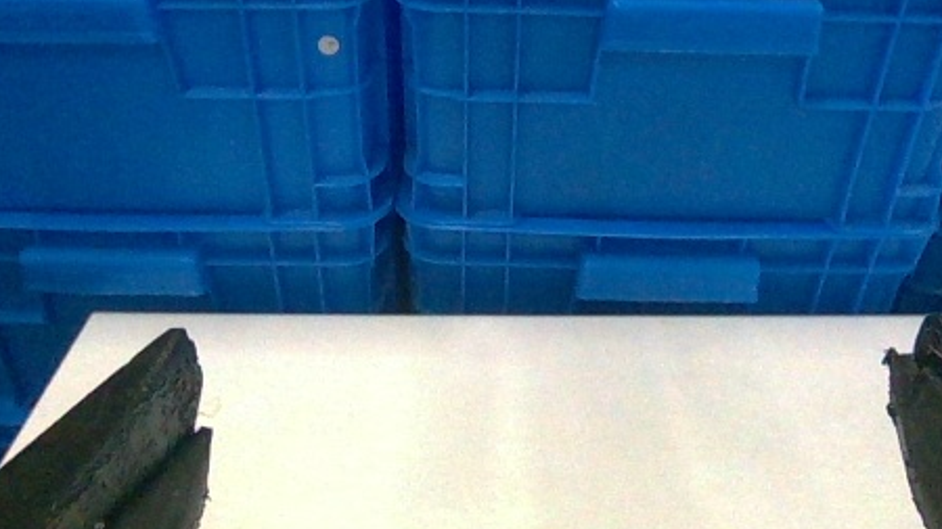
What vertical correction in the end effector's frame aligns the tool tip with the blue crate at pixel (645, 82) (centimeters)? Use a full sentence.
The gripper's vertical error to the blue crate at pixel (645, 82), expressed in its own frame, is 11.2 centimeters down.
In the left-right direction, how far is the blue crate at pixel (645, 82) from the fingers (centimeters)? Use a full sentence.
The side offset from the fingertips to the blue crate at pixel (645, 82) works out to 7.8 centimeters right.
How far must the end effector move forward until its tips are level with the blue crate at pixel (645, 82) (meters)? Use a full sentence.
The blue crate at pixel (645, 82) lies ahead of the gripper tips, along the gripper axis, by 0.320 meters.
